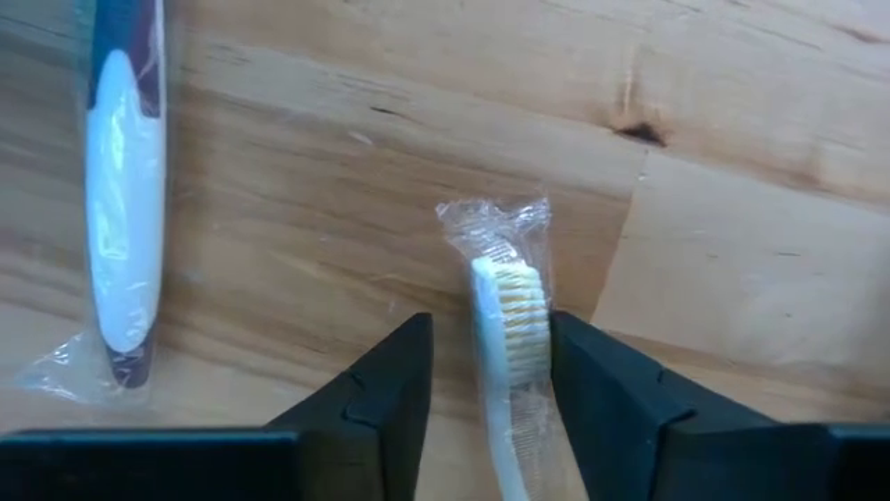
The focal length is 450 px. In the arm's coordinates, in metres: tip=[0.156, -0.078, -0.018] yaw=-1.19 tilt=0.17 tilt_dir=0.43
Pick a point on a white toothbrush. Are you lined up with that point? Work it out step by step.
White toothbrush: at (508, 327)
Going straight down, the gripper lands at: (497, 327)
Gap right in the image ~ 0.002 m
Gap up in the image ~ 0.002 m
Image right, in the arm's axes = (cos(yaw), sin(yaw)) = (cos(-1.19), sin(-1.19)) = (0.372, -0.928)
Image up, in the arm's axes = (-sin(yaw), cos(yaw)) = (0.928, 0.372)
Move = gap right * image right + gap up * image up = 0.002 * (0.372, -0.928) + 0.002 * (0.928, 0.372) = (0.003, -0.001) m
Goal = tip + move = (0.156, -0.078) + (0.003, -0.001) = (0.159, -0.079) m
Distance to move = sqrt(0.003**2 + (-0.001)**2) = 0.003 m
Lined up (within 0.02 m)? 0.003 < 0.02, so yes
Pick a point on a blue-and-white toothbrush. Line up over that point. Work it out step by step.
Blue-and-white toothbrush: at (123, 209)
Going straight down, the gripper lands at: (497, 327)
Gap right in the image ~ -0.079 m
Gap up in the image ~ 0.029 m
Image right, in the arm's axes = (cos(yaw), sin(yaw)) = (cos(-1.19), sin(-1.19)) = (0.372, -0.928)
Image up, in the arm's axes = (-sin(yaw), cos(yaw)) = (0.928, 0.372)
Move = gap right * image right + gap up * image up = -0.079 * (0.372, -0.928) + 0.029 * (0.928, 0.372) = (-0.002, 0.084) m
Goal = tip + move = (0.156, -0.078) + (-0.002, 0.084) = (0.154, 0.006) m
Distance to move = sqrt((-0.002)**2 + 0.084**2) = 0.084 m
Lined up already (within 0.02 m)? 0.084 >= 0.02, so no
